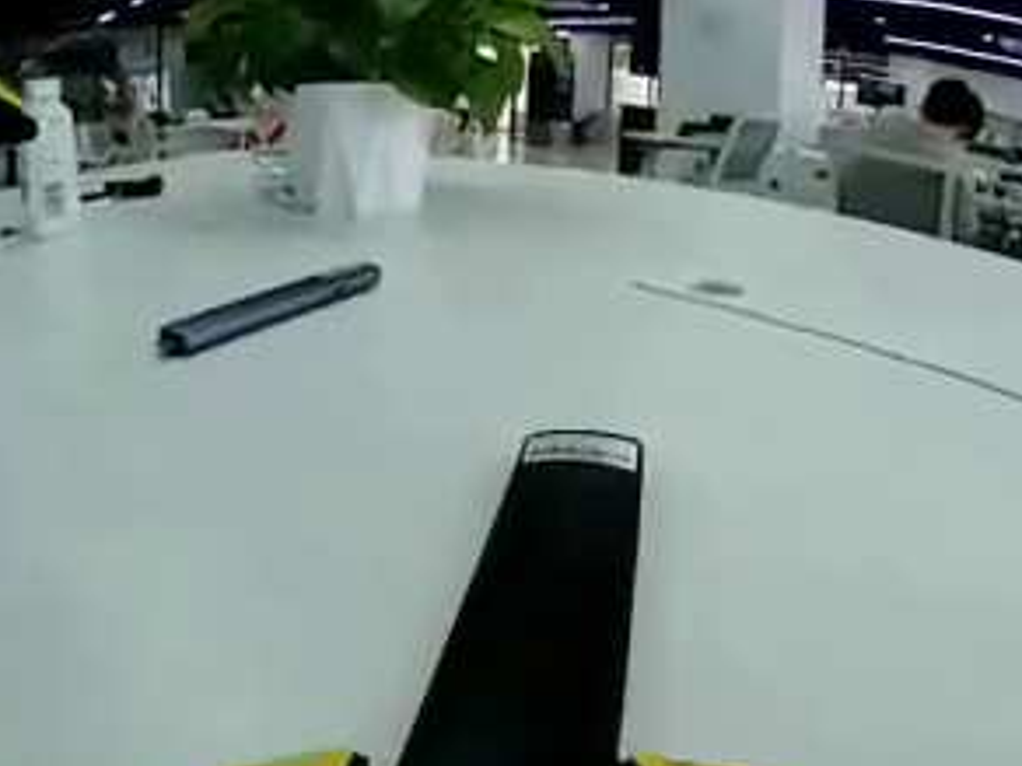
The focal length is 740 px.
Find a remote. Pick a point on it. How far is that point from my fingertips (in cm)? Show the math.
Where the fingertips would meet: at (533, 731), depth ≈ 12.8 cm
Remote: at (526, 659), depth ≈ 13.5 cm
Forward = object depth - fingertip depth = 13.5 - 12.8 = 0.7 cm
Right of the fingertips ≈ -0.1 cm
Down from the fingertips ≈ -1.2 cm
Straight-line distance = sqrt(forward^2 + right^2 + down^2) = sqrt(0.7^2 + (-0.1)^2 + (-1.2)^2) = 1.4 cm
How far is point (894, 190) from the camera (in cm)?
199.8
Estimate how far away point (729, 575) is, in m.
0.18
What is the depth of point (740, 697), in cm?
13.9
